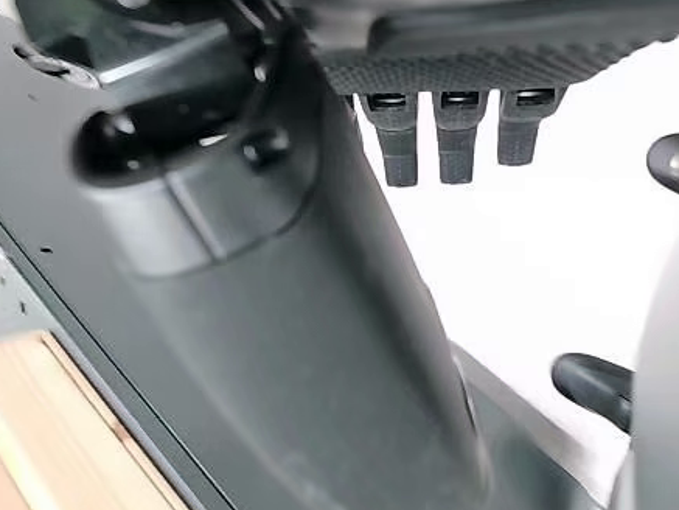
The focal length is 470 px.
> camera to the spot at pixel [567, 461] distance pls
56.8 centimetres
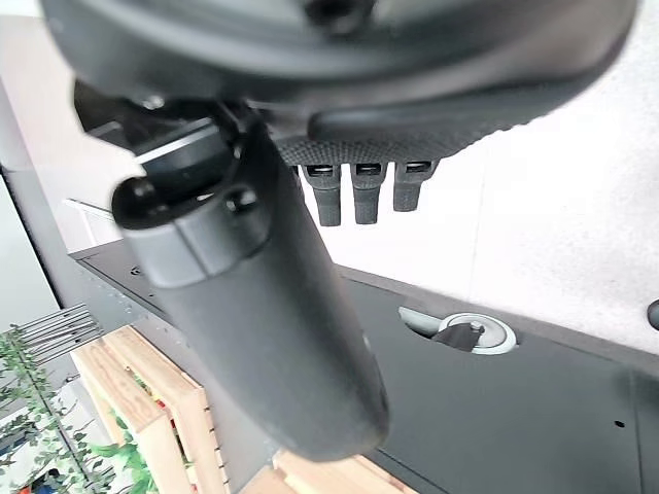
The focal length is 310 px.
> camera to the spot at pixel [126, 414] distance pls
62.8 centimetres
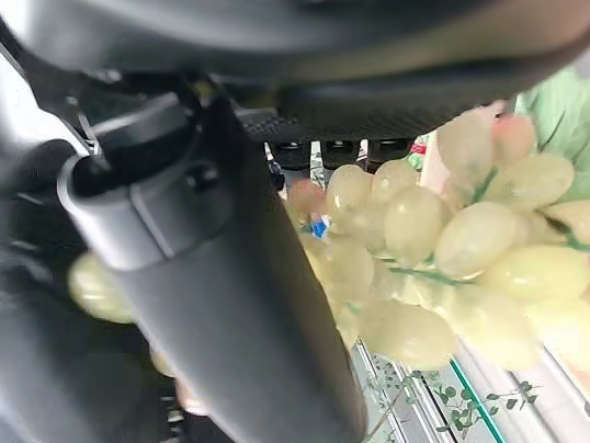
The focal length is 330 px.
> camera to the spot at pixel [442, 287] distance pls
10.8 centimetres
